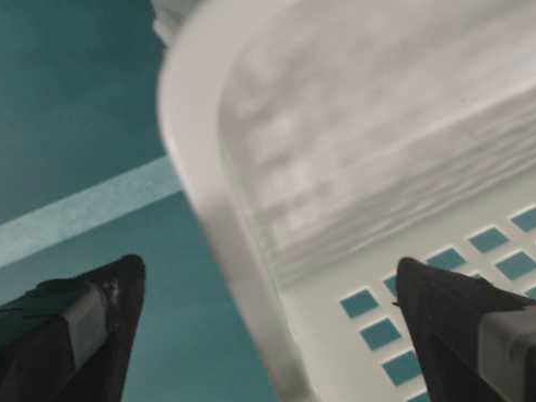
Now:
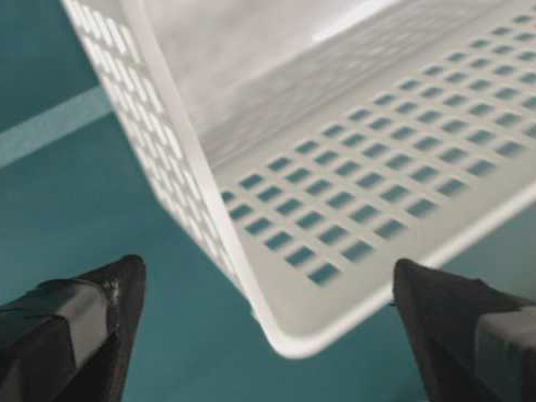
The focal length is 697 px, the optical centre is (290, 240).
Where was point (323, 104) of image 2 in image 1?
[522, 172]
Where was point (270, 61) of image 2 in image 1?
[455, 110]
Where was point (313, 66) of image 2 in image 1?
[516, 118]
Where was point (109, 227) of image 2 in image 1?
[208, 315]
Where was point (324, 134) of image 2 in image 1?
[519, 221]
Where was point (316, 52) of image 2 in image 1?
[523, 98]
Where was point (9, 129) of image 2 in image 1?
[81, 191]
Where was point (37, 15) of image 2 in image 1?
[128, 40]
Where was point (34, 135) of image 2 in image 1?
[115, 199]
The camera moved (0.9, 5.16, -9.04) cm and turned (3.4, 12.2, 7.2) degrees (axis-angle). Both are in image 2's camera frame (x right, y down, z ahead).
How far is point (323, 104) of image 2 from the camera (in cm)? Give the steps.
Same point in image 1: (522, 172)
Lens distortion: small
Without the rotation = (522, 172) rotated by (-3.4, -12.2, -7.2) degrees = (358, 198)
Disparity in y = 198 - 104 = 94 px
Pixels from centre = 198 - 240 = -42 px
Depth = (focal length × move down - pixels from centre × move ahead) / disparity = (697 × 5.16 - (-42) × (-9.04)) / 94 = (3596.52 - 379.68) / 94 = 3216.84 / 94 = 34.2 cm
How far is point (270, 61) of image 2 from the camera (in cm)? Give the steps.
Same point in image 1: (455, 110)
Lens distortion: small
Without the rotation = (455, 110) rotated by (-3.4, -12.2, -7.2) degrees = (289, 145)
Disparity in y = 145 - 61 = 84 px
Pixels from centre = 145 - 240 = -95 px
Depth = (focal length × move down - pixels from centre × move ahead) / disparity = (697 × 5.16 - (-95) × (-9.04)) / 84 = (3596.52 - 858.8) / 84 = 2737.72 / 84 = 32.6 cm
